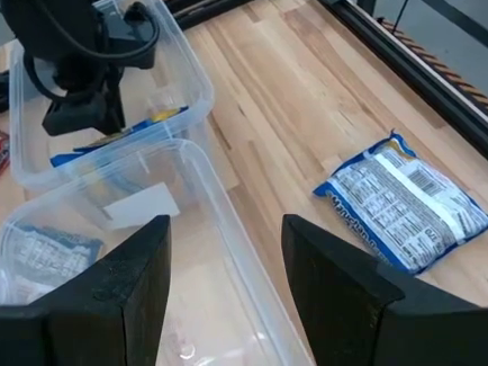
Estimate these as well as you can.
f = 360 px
In this wrist-cam shot, is the blue-and-white packet right of the fingers? Return a boolean. -> True
How far in front of the end effector tip, along its axis, is the blue-and-white packet? A rough figure will do. -> 0.21 m
